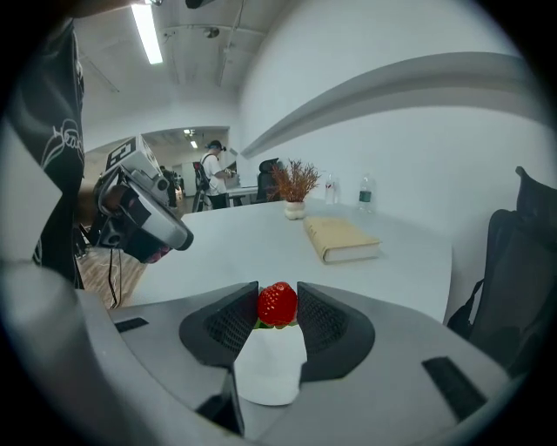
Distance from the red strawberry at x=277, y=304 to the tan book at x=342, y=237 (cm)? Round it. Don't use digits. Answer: twenty-seven centimetres
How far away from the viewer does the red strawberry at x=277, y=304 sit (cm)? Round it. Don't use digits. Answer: ten centimetres
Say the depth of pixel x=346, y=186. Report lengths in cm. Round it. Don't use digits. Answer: eighty centimetres
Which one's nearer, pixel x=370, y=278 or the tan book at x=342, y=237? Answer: pixel x=370, y=278
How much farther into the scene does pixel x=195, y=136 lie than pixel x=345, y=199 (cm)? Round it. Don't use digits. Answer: two hundred eighty-five centimetres
